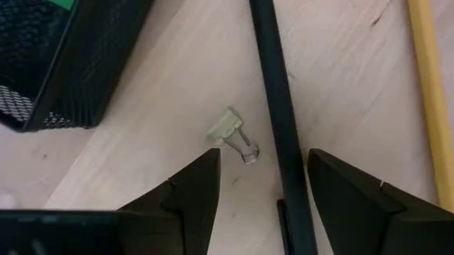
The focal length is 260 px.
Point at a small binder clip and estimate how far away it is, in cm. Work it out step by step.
Position in the image: (225, 133)
Endpoints: (218, 121), (258, 156)
Span in pixels = √((258 - 218)² + (156 - 121)²) = 53 px
Real span ≈ 2.3 cm
Distance = focal length × real span / span in pixels = 260 × 2.3 / 53 = 11.3 cm
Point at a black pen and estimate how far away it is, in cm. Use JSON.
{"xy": [299, 236], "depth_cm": 10.8}
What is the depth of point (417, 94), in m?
0.104
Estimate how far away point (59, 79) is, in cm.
9.1
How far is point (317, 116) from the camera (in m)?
0.109
